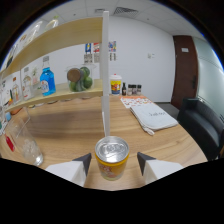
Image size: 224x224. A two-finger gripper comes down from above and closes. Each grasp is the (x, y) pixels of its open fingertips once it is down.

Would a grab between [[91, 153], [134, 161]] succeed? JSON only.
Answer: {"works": true}

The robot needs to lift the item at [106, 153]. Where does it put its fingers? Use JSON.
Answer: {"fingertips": [[90, 157], [133, 157]]}

